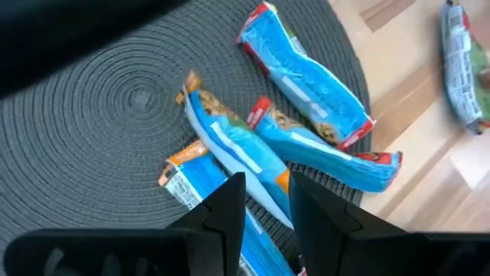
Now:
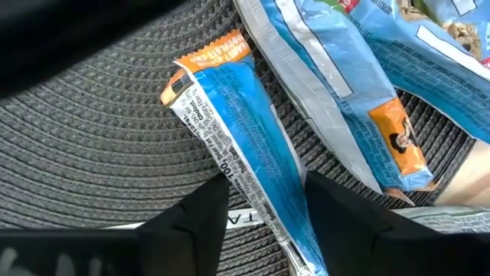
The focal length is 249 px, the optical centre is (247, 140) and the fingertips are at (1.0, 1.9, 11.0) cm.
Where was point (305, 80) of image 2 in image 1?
[236, 166]
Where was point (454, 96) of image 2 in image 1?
[326, 164]
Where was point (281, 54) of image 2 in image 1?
[221, 152]
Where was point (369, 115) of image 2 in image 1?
[275, 181]
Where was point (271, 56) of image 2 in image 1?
[216, 154]
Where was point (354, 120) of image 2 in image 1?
[268, 185]
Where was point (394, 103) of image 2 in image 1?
[286, 173]
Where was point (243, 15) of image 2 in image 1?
[198, 133]
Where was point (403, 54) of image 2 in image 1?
[289, 145]
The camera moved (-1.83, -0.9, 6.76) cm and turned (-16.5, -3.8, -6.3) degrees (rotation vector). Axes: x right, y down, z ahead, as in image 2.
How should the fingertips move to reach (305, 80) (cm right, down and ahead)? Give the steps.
Same point in image 1: (236, 166)
Lens distortion: small
With the camera's turn undone = (236, 166) rotated by (16.5, 3.8, 6.3) degrees = (254, 93)
Disparity in x = 254 − 305 = -51 px
Pixels from centre = 254 − 247 = 7 px
Depth = (focal length × move right − pixels from centre × move ahead) ÷ disparity = (249 × (-1.83) − 7 × 6.76) ÷ (-51) = (-455.67 − 47.32) ÷ (-51) = -502.99 ÷ (-51) = 9.9 cm
Right of the camera = (x − centre x) × depth ÷ focal length = (305 − 247) × 9.9 ÷ 249 = 2.3 cm
Down from the camera = (y − centre y) × depth ÷ focal length = (80 − 140) × 9.9 ÷ 249 = -2.4 cm
From the fingertips = (right, down, depth) − fingertips = (2.3, -2.4, 9.9) − (1.0, 1.9, 11.0) = (1.3, -4.3, -1.1) cm
Between the fingers? no
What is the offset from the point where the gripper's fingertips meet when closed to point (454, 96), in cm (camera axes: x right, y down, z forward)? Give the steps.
Same point in image 1: (326, 164)
Lens distortion: small
With the camera's turn undone = (326, 164) rotated by (16.5, 3.8, 6.3) degrees = (346, 101)
Disparity in x = 346 − 454 = -108 px
Pixels from centre = 346 − 247 = 99 px
Depth = (focal length × move right − pixels from centre × move ahead) ÷ disparity = (249 × (-1.83) − 99 × 6.76) ÷ (-108) = (-455.67 − 669.24) ÷ (-108) = -1124.91 ÷ (-108) = 10.4 cm
Right of the camera ≈ 8.8 cm
Down from the camera ≈ -1.9 cm
From the fingertips = (right, down, depth) − fingertips = (8.8, -1.9, 10.4) − (1.0, 1.9, 11.0) = (7.8, -3.8, -0.6) cm
Between the fingers? no
